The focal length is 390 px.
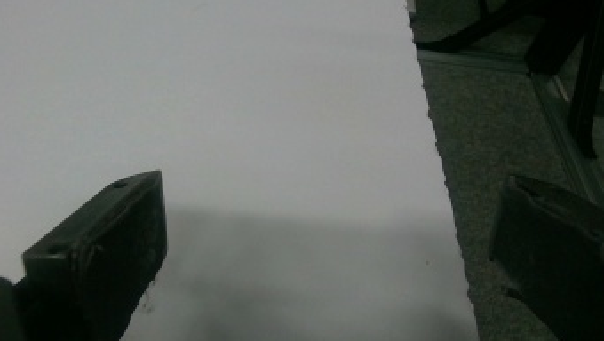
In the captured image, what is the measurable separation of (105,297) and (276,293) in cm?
5.8

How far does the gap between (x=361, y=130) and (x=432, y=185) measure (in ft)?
0.117

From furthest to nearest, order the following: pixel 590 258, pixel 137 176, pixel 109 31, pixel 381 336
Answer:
pixel 109 31 > pixel 381 336 > pixel 137 176 > pixel 590 258

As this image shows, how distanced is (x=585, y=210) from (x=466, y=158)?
830 millimetres

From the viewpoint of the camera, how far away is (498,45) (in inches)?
44.21

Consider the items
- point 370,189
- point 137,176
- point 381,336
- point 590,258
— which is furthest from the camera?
point 370,189

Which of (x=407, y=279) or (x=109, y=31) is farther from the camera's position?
(x=109, y=31)

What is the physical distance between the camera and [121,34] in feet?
0.623

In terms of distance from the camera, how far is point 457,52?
1.081 m

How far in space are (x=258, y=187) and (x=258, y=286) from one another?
3.7cm

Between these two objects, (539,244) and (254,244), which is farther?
(254,244)

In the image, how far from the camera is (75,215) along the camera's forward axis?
6.9cm

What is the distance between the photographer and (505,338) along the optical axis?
629 mm

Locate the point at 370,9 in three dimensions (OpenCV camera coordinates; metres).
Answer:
(0.038, -0.090, 0.219)

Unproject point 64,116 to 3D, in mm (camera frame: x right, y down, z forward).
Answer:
(-97, -22, 153)

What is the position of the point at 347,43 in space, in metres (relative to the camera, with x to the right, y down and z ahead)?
(0.023, -0.064, 0.197)

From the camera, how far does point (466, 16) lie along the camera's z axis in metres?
1.128

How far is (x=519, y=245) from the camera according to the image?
0.083 m

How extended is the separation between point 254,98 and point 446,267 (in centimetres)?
10.1

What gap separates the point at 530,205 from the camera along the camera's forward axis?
0.079m

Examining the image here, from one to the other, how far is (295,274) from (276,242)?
0.013 metres

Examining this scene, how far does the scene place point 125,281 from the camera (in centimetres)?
7.3
